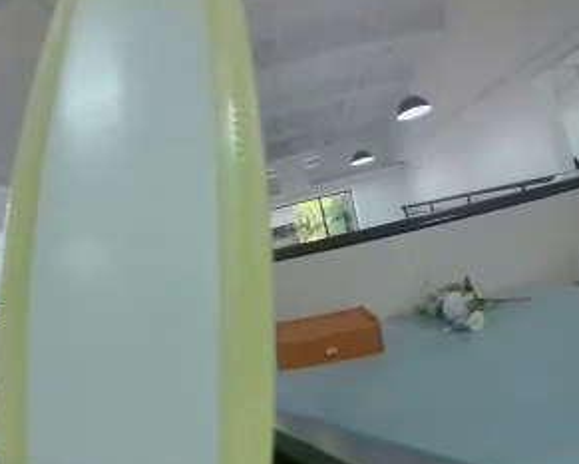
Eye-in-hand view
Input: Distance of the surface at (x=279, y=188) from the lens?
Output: 6.16m
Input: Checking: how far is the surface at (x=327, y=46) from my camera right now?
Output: 4.16m
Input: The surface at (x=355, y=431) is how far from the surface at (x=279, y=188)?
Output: 5.85m
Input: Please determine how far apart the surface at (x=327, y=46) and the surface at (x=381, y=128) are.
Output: 2.58m
